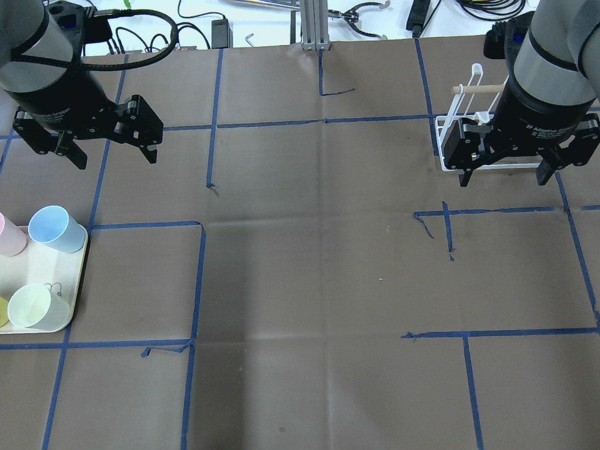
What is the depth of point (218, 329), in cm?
80.1
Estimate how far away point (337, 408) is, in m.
0.737
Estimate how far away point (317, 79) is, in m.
1.034
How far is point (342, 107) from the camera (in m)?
0.996
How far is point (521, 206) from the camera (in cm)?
87.0
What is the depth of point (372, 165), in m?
0.930
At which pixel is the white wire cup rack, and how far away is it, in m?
(474, 102), 0.975 m
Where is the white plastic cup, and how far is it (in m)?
(32, 305), 0.803 m
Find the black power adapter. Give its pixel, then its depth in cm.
(221, 33), 121.2 cm
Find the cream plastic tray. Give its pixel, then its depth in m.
(37, 264), 0.873 m
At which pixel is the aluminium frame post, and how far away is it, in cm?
(314, 34), 102.7 cm
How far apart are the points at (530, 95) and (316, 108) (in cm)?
67.1
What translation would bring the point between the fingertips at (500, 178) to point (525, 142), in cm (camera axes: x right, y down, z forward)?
-2.9, -2.2, -12.1
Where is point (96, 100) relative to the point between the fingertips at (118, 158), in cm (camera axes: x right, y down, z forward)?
3.0, -4.1, -11.8
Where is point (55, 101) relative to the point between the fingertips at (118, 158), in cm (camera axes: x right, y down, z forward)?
1.0, -3.0, -15.4
